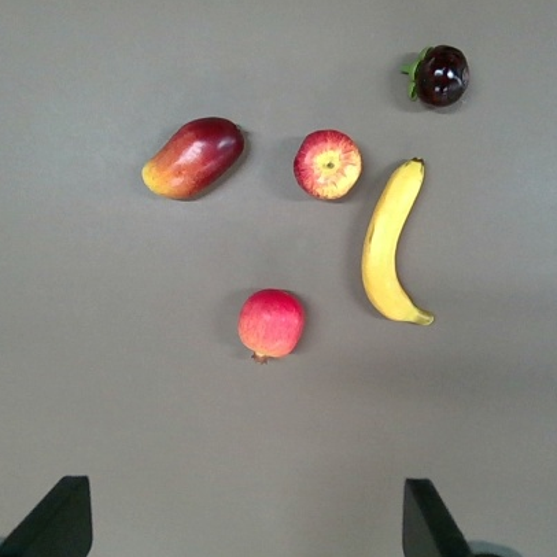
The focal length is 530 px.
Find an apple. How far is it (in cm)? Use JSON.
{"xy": [328, 155], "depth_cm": 55.7}
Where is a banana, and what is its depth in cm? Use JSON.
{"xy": [383, 288], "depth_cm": 60.4}
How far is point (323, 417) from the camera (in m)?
0.676
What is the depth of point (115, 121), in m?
0.627
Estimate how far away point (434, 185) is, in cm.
61.9
